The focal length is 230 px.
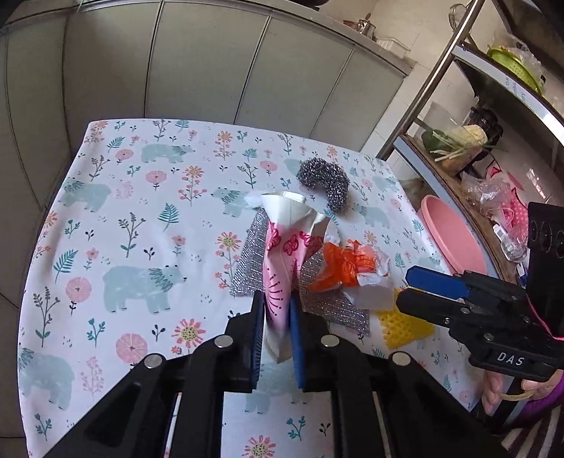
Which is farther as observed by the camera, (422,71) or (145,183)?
(422,71)

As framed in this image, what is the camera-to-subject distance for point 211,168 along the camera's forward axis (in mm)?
245

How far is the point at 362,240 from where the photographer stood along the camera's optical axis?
26.4 centimetres

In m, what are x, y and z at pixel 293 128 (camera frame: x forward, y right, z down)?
(1.057, 0.055, -0.488)

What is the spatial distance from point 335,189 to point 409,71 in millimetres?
1177

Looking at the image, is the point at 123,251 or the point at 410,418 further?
the point at 123,251

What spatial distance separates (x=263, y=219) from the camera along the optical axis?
0.22 metres

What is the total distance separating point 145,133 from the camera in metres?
0.24

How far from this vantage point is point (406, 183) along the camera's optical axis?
2.268 ft

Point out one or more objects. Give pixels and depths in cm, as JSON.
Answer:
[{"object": "pink-and-white flower-printed paper carton", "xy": [285, 262], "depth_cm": 11.2}, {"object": "table", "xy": [129, 195], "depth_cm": 18.4}]

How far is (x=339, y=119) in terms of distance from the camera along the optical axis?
107.3 cm

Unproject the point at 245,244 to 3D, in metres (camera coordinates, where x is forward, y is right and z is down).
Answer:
(0.193, -0.031, 0.013)

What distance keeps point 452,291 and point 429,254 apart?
0.566 feet

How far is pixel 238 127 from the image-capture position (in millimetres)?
300

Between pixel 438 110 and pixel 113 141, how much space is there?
0.76 metres

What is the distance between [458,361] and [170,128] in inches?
18.71

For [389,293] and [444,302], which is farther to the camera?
[389,293]

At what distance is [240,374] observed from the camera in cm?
6.5
